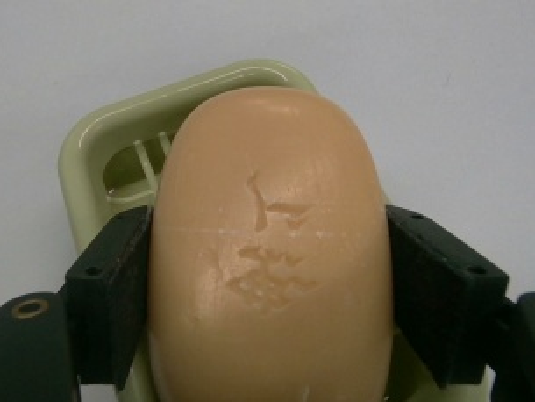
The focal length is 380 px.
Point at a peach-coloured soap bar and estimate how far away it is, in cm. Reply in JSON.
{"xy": [272, 283], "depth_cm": 7.4}
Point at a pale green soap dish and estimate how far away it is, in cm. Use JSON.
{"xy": [116, 143], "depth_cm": 12.5}
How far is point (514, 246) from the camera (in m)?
0.133
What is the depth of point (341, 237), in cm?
7.7
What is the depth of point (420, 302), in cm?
7.8
